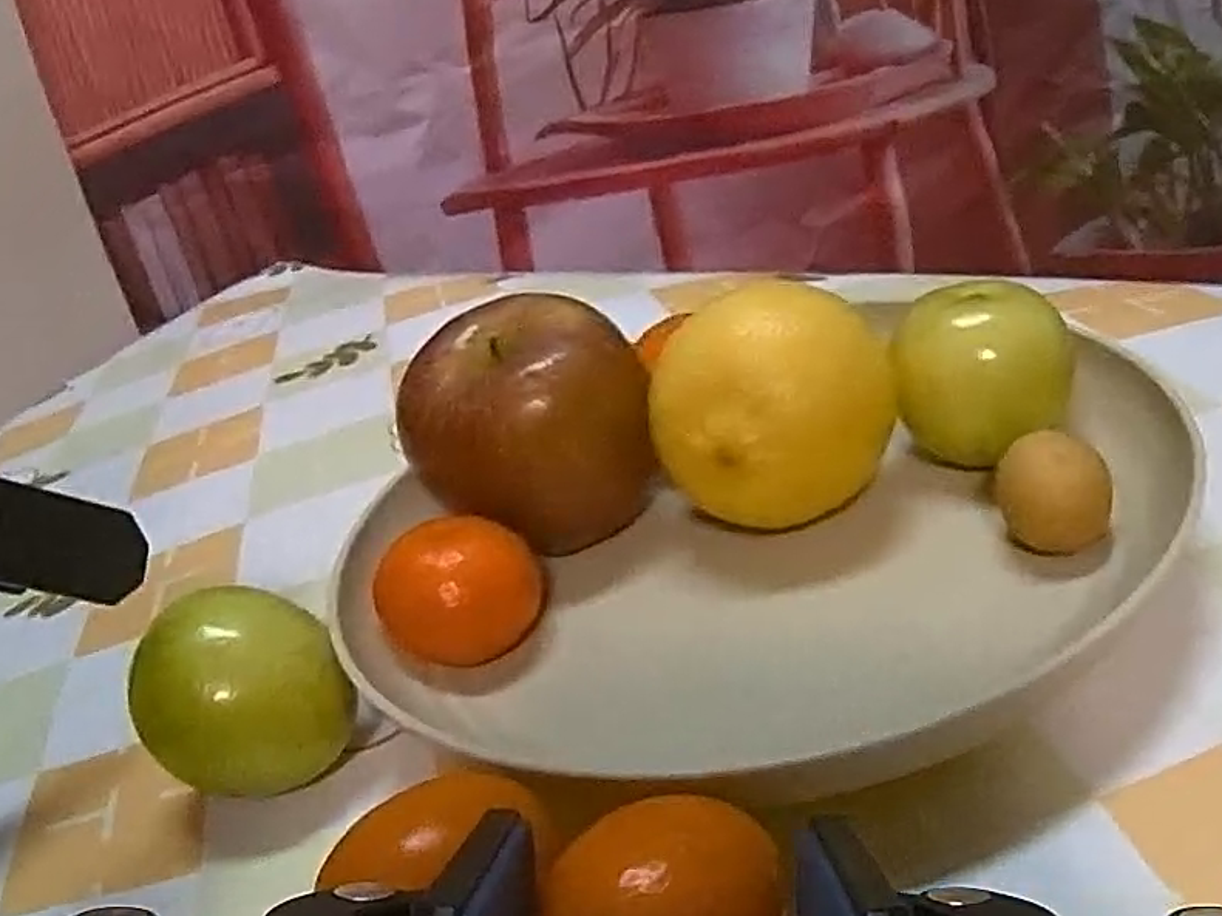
Q: If the arm was aimed at the yellow lemon but stopped at the small green apple at (x=984, y=371), on which side of its target did it miss, left or right? Answer in JSON.
A: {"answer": "right"}
Q: Suppose wrapping paper unrolled sideways across the frame reached the orange tangerine at (x=661, y=915) first and the small orange mandarin at (x=458, y=589) second. Which edge, left or right, did it start at? Answer in JSON.
A: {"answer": "right"}
Q: To slide the tiny tan round fruit at (x=1051, y=491) horizontally in the image until it touches the orange tangerine at (x=661, y=915), which way does the tiny tan round fruit at (x=1051, y=491) move, right or left? Answer in JSON.
A: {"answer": "left"}
Q: Facing the camera, which way do I nudge the small orange mandarin at (x=458, y=589) so it gets nearer the tiny tan round fruit at (x=1051, y=491), my right or left? Answer in JSON.
A: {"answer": "left"}
Q: If this image were a map with north pointing up, which of the big red apple at (x=524, y=420) or the small orange mandarin at (x=458, y=589) would lie further north? Answer in JSON.
A: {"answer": "the big red apple"}
Q: Keeping the yellow lemon visible while masking the big red apple at (x=524, y=420), from which side of the image should a card slide in: right or left? Answer in JSON.
A: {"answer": "left"}
